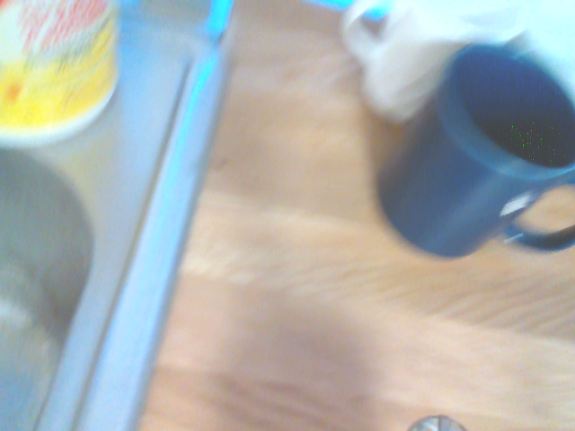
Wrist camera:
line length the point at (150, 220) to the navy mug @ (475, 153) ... 168 mm
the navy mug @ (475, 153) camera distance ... 257 mm
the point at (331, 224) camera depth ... 320 mm
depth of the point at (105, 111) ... 317 mm
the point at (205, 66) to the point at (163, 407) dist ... 208 mm
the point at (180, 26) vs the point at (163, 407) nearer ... the point at (163, 407)
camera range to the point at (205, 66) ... 351 mm
